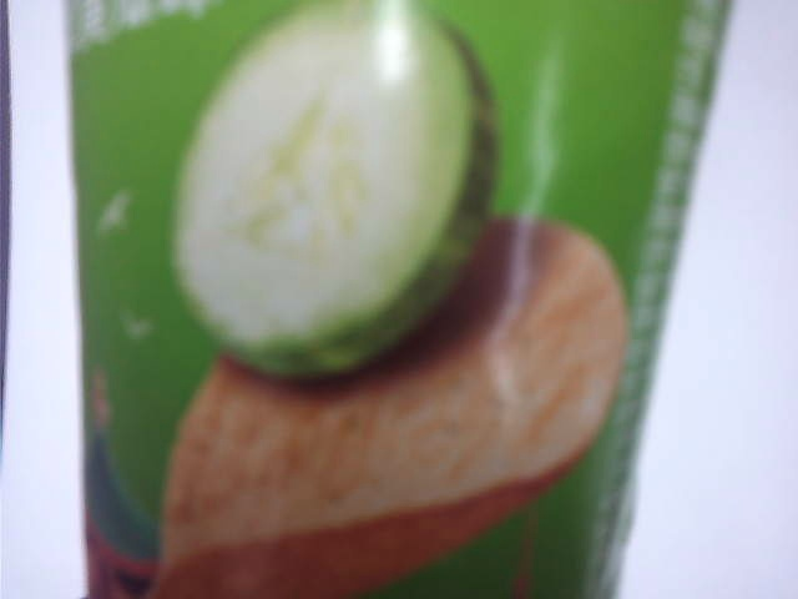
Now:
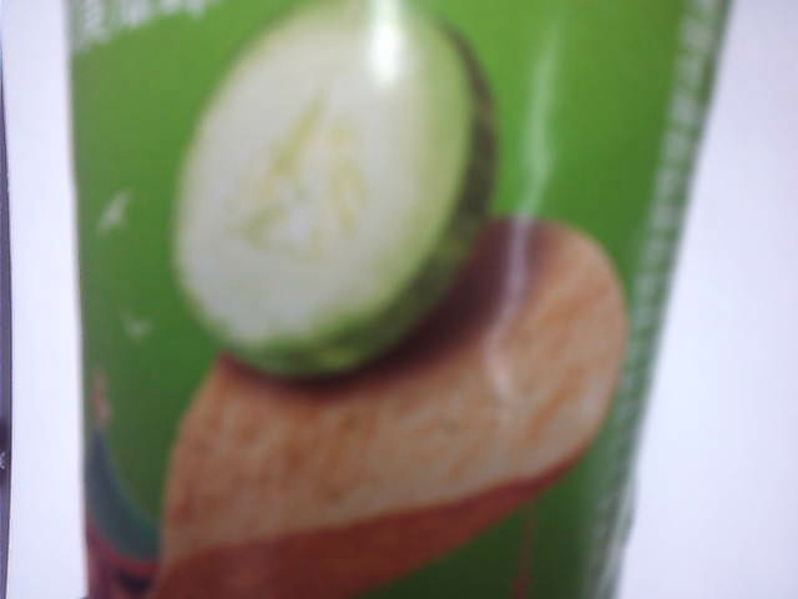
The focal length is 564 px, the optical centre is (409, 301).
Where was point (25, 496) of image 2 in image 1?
[16, 424]
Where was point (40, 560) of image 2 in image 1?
[29, 490]
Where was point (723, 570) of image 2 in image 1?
[715, 514]
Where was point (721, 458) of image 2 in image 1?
[718, 404]
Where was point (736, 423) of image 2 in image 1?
[735, 370]
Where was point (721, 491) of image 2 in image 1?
[717, 436]
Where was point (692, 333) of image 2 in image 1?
[697, 281]
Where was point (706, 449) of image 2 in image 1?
[704, 395]
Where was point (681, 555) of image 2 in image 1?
[674, 498]
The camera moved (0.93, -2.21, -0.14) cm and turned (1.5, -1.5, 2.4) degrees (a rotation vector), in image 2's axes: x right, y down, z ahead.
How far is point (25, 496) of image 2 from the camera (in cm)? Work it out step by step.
In image 1: (16, 424)
Lens distortion: small
With the camera's turn undone = (16, 424) rotated by (-1.5, 1.5, -2.4) degrees = (41, 453)
Disparity in y = 453 - 496 = -43 px
Pixels from centre = 453 - 301 = 152 px
Depth = (focal length × move down - pixels from centre × move ahead) / disparity = (564 × (-2.21) - 152 × (-0.14)) / (-43) = (-1246.44 - (-21.28)) / (-43) = -1225.16 / (-43) = 28.5 cm
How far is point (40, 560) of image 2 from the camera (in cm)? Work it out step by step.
In image 1: (29, 490)
Lens distortion: small
With the camera's turn undone = (29, 490) rotated by (-1.5, 1.5, -2.4) degrees = (55, 519)
Disparity in y = 519 - 560 = -41 px
Pixels from centre = 519 - 301 = 218 px
Depth = (focal length × move down - pixels from centre × move ahead) / disparity = (564 × (-2.21) - 218 × (-0.14)) / (-41) = (-1246.44 - (-30.52)) / (-41) = -1215.92 / (-41) = 29.7 cm
